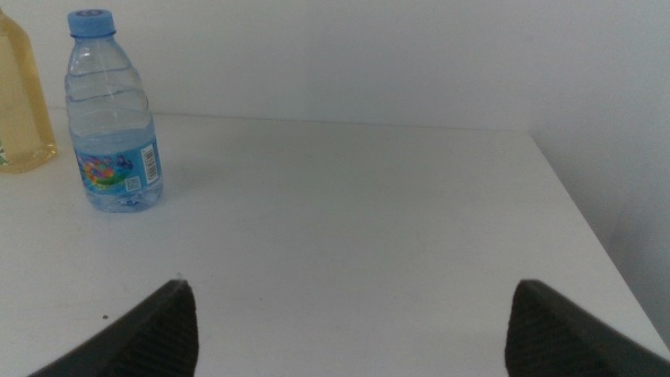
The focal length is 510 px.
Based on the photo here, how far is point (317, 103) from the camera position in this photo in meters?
0.619

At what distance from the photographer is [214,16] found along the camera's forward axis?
1.864ft

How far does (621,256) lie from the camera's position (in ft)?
2.161

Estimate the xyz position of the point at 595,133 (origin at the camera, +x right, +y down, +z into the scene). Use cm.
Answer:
(31.4, -6.7, 62.9)

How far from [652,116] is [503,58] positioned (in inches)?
7.68

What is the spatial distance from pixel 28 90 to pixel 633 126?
0.661 metres

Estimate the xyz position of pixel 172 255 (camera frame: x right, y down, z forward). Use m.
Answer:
(-0.125, 0.052, 0.392)

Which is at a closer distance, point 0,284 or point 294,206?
point 0,284

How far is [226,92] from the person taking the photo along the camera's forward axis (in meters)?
0.614

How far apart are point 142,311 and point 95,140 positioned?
1.135 ft

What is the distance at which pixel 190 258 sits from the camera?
1.275 ft

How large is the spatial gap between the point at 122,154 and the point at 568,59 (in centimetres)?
48.4

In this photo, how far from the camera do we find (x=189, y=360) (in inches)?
4.42

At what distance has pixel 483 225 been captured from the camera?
44.8cm

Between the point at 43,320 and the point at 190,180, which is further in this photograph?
the point at 190,180

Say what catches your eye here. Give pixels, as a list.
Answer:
- water bottle (114, 114)

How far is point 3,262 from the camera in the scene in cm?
37.5

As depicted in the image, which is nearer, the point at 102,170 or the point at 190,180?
the point at 102,170
